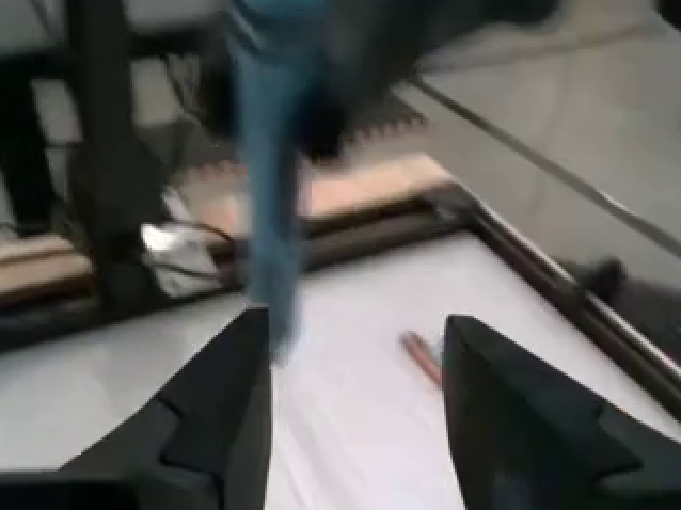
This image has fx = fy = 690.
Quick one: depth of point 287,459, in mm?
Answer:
~517 mm
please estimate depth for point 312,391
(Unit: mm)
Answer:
~574 mm
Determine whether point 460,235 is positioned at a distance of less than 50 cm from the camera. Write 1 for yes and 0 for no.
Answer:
0
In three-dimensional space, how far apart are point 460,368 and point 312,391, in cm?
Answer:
~48.9 cm
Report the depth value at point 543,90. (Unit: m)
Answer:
~3.442 m
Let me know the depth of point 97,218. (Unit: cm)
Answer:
~57.8 cm
